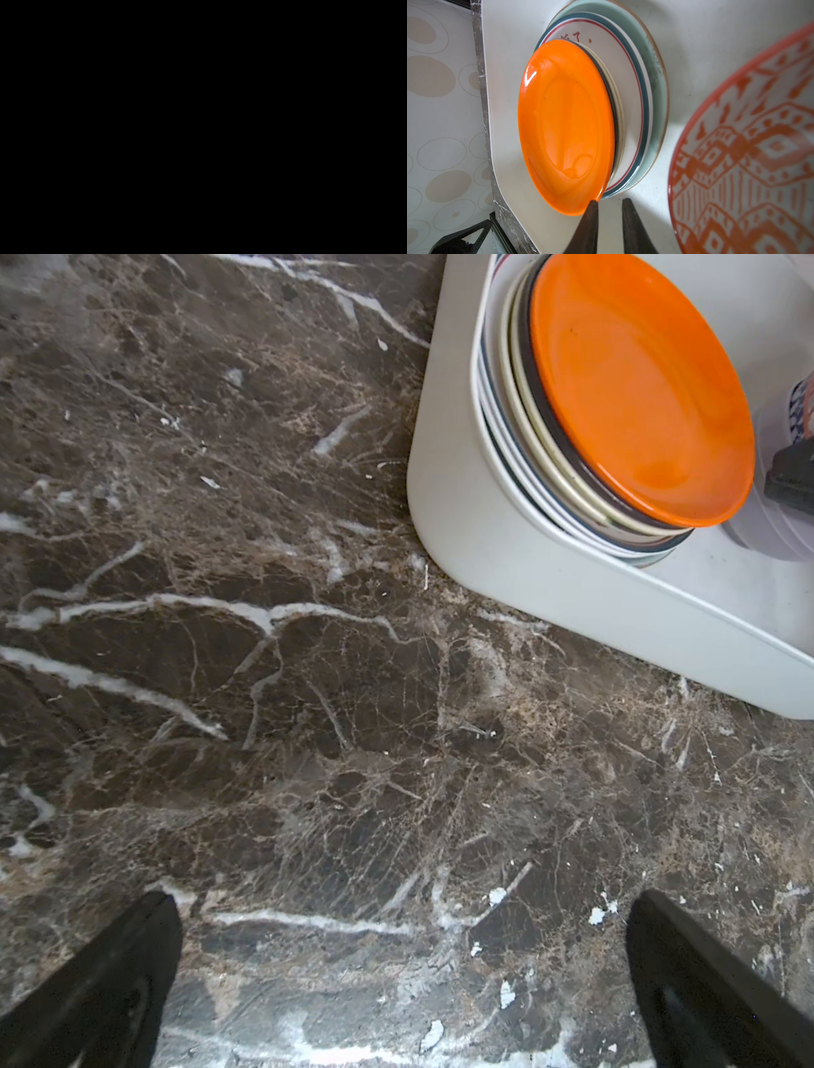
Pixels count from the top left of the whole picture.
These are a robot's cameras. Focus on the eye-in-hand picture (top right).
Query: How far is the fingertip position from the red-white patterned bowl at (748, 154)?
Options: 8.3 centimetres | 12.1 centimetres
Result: 8.3 centimetres
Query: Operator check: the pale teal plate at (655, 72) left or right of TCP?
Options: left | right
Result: right
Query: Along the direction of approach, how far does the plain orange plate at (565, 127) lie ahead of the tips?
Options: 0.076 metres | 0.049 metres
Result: 0.076 metres
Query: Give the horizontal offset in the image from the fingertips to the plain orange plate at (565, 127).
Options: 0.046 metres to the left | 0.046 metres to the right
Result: 0.046 metres to the left
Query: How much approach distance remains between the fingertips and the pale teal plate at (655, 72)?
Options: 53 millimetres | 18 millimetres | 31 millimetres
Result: 53 millimetres
